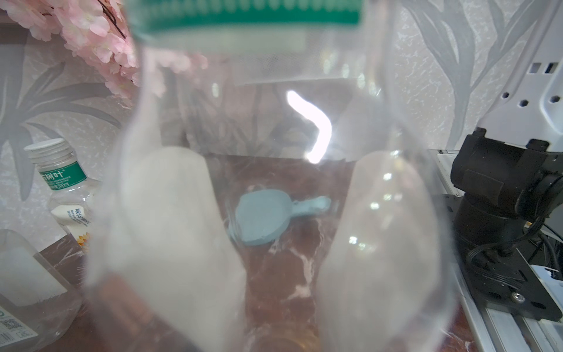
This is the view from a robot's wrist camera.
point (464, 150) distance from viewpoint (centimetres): 24.3
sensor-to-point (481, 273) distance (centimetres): 24.6
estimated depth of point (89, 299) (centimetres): 29.3
